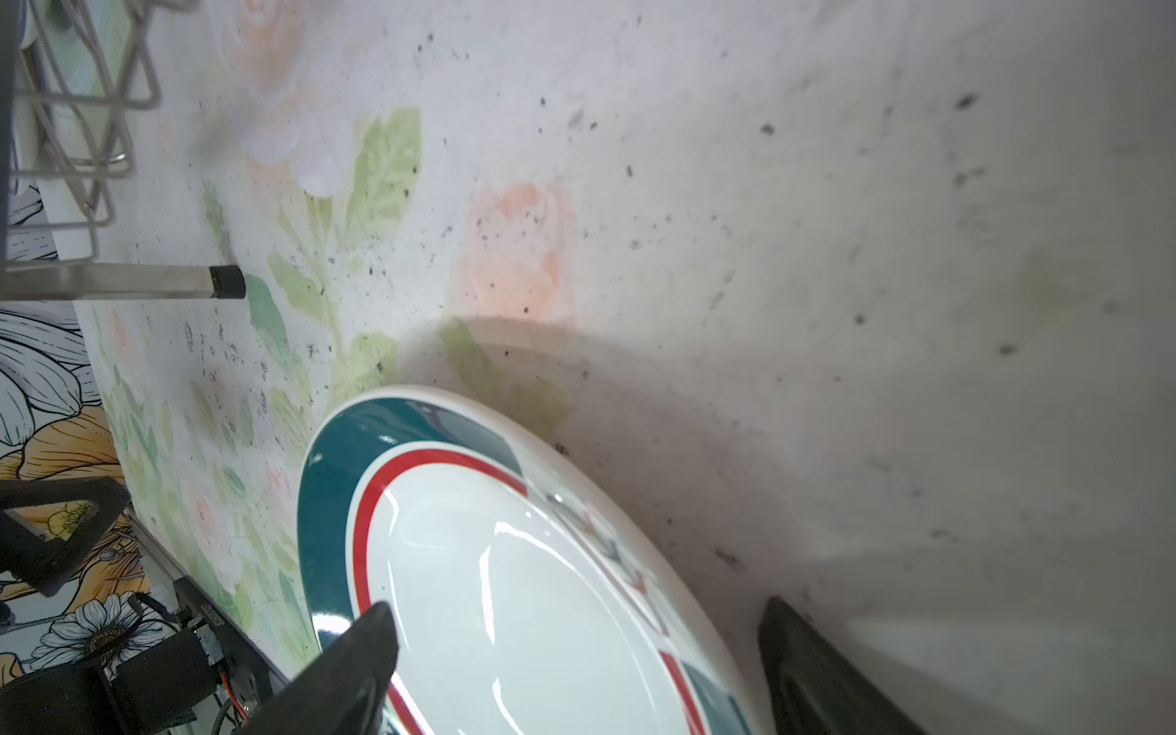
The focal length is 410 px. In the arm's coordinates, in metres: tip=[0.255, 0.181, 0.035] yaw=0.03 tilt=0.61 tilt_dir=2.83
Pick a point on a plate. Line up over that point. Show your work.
Plate: at (557, 634)
Where the gripper would land: (628, 559)
Error right in the image: about -0.021 m
Error up in the image: about -0.032 m
Image right, in the arm's axes = (cos(yaw), sin(yaw)) = (cos(0.03), sin(0.03)) = (1.000, 0.030)
Image up, in the arm's axes = (-sin(yaw), cos(yaw)) = (-0.030, 1.000)
Move = error right * image right + error up * image up = -0.021 * (1.000, 0.030) + (-0.032) * (-0.030, 1.000) = (-0.020, -0.033) m
New position = tip + move = (0.255, 0.181) + (-0.020, -0.033) = (0.235, 0.148) m
Distance to move = sqrt((-0.020)^2 + (-0.033)^2) = 0.039 m
Lined up before moving (within 0.02 m)? 0.039 >= 0.02, so no
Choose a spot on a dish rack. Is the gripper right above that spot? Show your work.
Dish rack: at (87, 87)
Where the gripper would land: (628, 559)
Error right in the image: about -0.409 m
Error up in the image: about 0.179 m
Image right, in the arm's axes = (cos(yaw), sin(yaw)) = (cos(0.03), sin(0.03)) = (1.000, 0.030)
Image up, in the arm's axes = (-sin(yaw), cos(yaw)) = (-0.030, 1.000)
Move = error right * image right + error up * image up = -0.409 * (1.000, 0.030) + 0.179 * (-0.030, 1.000) = (-0.414, 0.167) m
New position = tip + move = (0.255, 0.181) + (-0.414, 0.167) = (-0.159, 0.348) m
Distance to move = sqrt((-0.414)^2 + 0.167^2) = 0.446 m
Lined up (within 0.02 m)? 0.446 >= 0.02, so no
